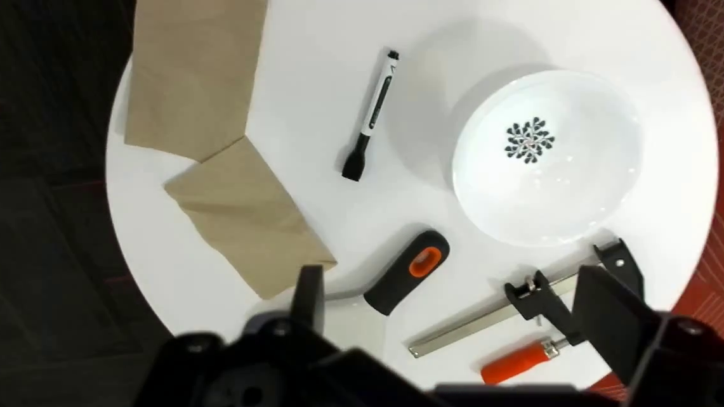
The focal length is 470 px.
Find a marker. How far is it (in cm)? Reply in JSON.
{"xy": [355, 163], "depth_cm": 43.3}
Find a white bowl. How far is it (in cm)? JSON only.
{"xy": [544, 176], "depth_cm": 42.8}
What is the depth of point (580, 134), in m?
0.401
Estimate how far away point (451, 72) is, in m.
0.395
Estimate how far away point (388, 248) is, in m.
0.483
